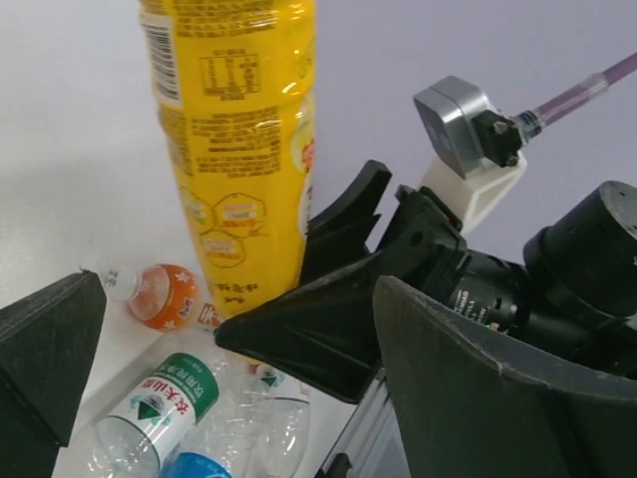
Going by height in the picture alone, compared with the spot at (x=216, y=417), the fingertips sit higher.
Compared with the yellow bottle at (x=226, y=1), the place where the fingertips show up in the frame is lower.
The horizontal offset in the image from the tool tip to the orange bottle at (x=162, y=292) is 3.1 in to the left.
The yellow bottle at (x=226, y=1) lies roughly 3.5 in from the fingertips.
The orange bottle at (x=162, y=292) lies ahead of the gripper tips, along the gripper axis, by 6.1 in.
